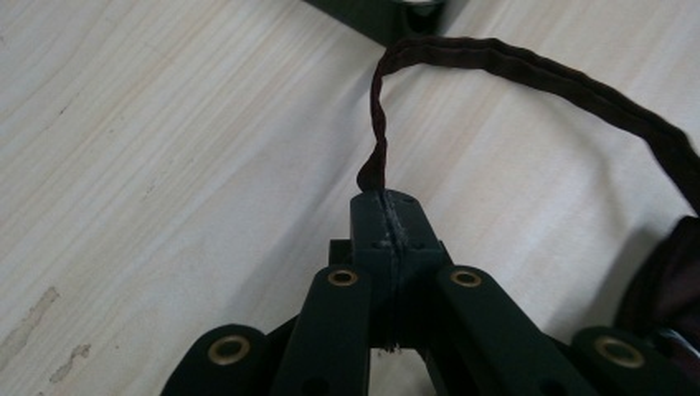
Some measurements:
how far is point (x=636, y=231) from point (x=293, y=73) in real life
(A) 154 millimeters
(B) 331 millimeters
A

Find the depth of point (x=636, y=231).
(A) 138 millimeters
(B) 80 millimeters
A

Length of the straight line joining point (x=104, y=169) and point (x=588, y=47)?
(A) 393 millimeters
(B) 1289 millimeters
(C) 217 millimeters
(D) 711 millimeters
C

